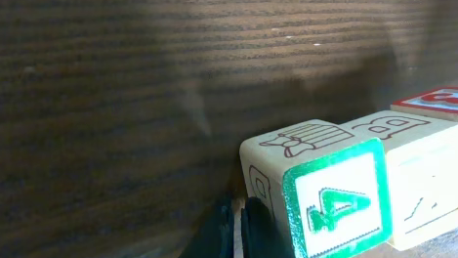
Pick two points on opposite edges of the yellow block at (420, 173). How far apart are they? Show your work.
Physical size: about 4.0 cm
Edges: (395, 112), (445, 232)
Size in pixels = sqrt((445 - 395)^2 + (232 - 112)^2) = 130 px
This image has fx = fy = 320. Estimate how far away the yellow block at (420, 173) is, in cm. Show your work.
Depth = focal length * physical size / size in pixels = 320 * 4.0 / 130 = 9.8 cm
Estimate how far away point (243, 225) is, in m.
0.078
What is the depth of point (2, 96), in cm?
7.0
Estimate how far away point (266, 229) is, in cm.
7.2
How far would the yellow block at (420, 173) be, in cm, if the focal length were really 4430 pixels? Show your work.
Depth = focal length * physical size / size in pixels = 4430 * 4.0 / 130 = 136.3 cm
